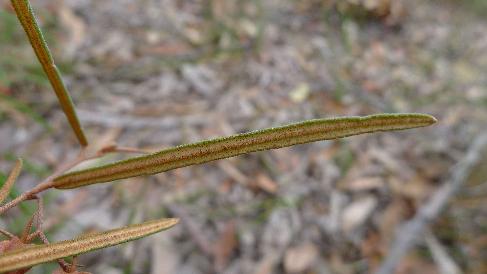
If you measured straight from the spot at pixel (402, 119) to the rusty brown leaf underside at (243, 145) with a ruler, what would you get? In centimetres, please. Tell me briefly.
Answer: About 2.7 centimeters.
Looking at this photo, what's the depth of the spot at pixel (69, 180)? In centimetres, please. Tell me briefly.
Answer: Maybe 6.1 centimeters.
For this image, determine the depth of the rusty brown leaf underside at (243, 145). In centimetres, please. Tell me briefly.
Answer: Close to 5.7 centimeters.
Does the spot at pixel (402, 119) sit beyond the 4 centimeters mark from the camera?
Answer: yes
